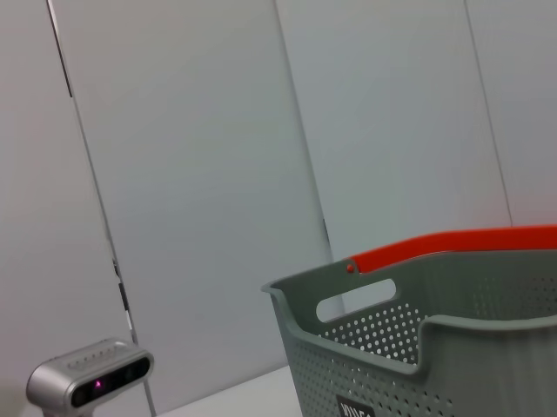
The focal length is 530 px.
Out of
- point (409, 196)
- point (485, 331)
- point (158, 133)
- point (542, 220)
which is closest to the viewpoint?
point (485, 331)

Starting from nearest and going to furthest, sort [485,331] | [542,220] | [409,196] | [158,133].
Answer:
1. [485,331]
2. [542,220]
3. [409,196]
4. [158,133]

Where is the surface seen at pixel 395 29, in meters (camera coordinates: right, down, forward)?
(0.152, -0.248, 0.724)

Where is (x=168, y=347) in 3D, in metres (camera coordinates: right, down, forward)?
(-0.186, 0.222, 0.854)

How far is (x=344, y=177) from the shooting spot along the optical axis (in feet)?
2.903

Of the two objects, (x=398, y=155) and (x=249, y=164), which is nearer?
(x=398, y=155)

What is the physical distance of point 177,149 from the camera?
872 millimetres

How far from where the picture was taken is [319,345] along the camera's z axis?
1.454 ft

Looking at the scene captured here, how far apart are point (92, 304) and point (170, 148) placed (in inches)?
10.80

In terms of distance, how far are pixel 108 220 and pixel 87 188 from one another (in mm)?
57

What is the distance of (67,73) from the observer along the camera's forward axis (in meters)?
0.815

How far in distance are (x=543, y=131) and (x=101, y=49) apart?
0.647m

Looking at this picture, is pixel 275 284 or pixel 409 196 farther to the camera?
pixel 409 196

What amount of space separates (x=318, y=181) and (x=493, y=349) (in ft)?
2.251

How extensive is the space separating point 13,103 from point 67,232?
0.673ft

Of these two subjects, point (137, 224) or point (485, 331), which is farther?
point (137, 224)

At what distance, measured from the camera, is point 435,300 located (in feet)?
2.162

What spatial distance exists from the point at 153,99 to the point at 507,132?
1.778 ft

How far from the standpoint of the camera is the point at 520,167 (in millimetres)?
588

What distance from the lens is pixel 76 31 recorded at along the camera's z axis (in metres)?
0.824

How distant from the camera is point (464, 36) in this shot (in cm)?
62.5

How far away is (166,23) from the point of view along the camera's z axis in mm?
877

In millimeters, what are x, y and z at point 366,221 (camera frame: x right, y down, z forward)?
(135, 17, 856)
